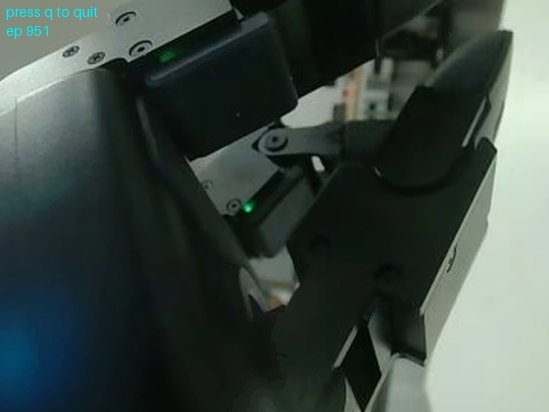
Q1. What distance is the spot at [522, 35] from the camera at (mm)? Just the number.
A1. 485

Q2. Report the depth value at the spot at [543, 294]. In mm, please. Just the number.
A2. 408

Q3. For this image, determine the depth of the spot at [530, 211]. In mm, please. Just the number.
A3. 440

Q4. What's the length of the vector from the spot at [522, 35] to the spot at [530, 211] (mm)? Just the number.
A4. 197

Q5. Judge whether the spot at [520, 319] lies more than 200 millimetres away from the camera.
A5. Yes.

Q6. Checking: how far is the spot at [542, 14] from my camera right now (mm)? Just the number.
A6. 442

